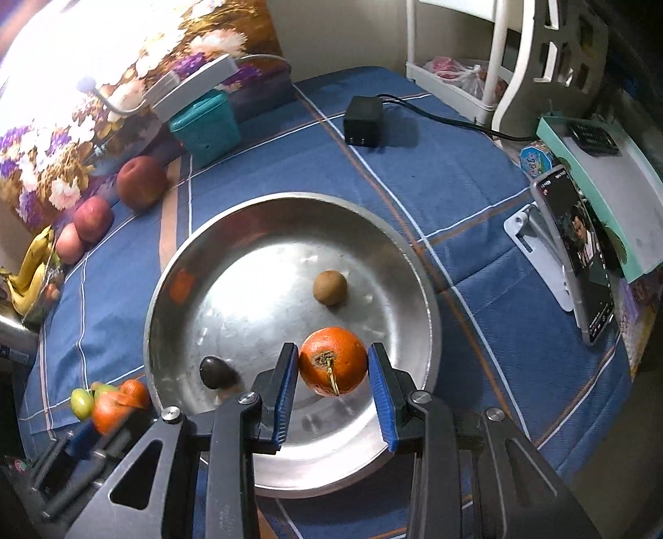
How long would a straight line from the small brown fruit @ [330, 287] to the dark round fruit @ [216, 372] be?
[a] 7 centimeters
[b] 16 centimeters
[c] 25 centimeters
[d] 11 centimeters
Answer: [d] 11 centimeters
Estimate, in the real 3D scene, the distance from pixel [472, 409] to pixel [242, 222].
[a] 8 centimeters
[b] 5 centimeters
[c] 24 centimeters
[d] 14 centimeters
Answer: [c] 24 centimeters
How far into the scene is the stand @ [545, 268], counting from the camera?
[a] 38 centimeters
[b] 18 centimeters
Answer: [b] 18 centimeters
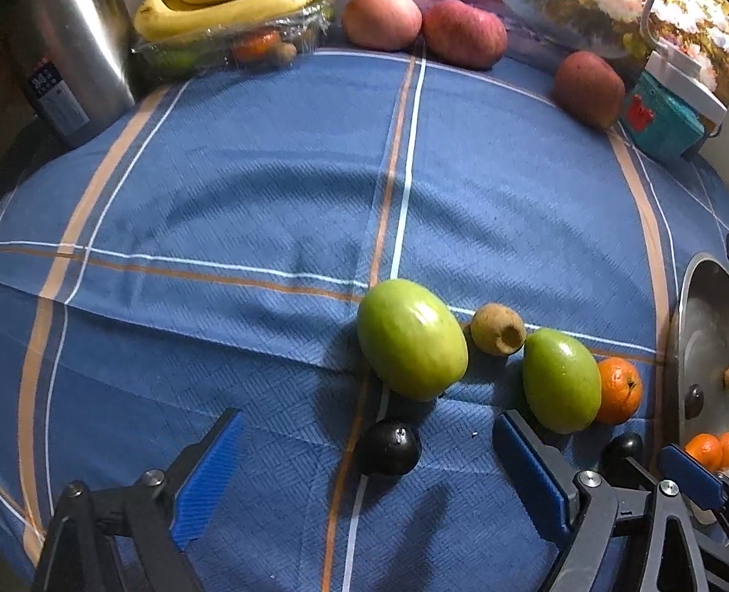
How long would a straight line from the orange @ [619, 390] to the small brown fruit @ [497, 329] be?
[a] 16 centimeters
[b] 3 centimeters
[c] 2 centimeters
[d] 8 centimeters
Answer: [d] 8 centimeters
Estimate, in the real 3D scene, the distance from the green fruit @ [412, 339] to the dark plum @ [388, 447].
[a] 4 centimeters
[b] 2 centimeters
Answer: [a] 4 centimeters
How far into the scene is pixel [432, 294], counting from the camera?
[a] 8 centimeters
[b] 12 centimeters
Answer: [b] 12 centimeters
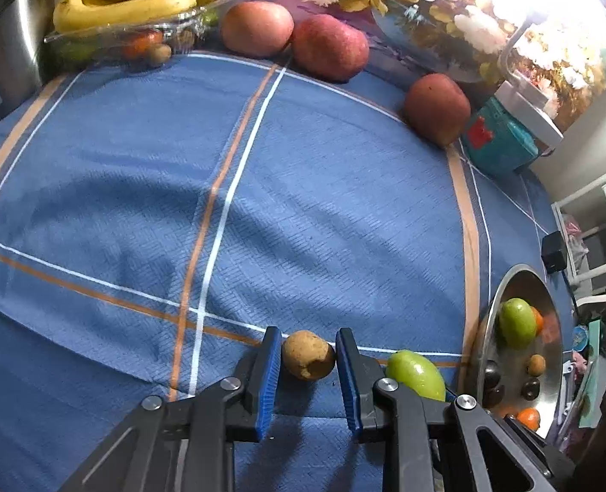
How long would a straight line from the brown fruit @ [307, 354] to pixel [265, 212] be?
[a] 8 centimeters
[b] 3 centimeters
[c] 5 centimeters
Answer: [a] 8 centimeters
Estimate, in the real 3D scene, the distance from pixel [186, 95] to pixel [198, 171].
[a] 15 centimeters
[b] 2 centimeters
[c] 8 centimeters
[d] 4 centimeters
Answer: [c] 8 centimeters
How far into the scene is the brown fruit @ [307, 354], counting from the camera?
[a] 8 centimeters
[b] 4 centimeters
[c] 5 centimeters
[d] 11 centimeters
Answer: [d] 11 centimeters
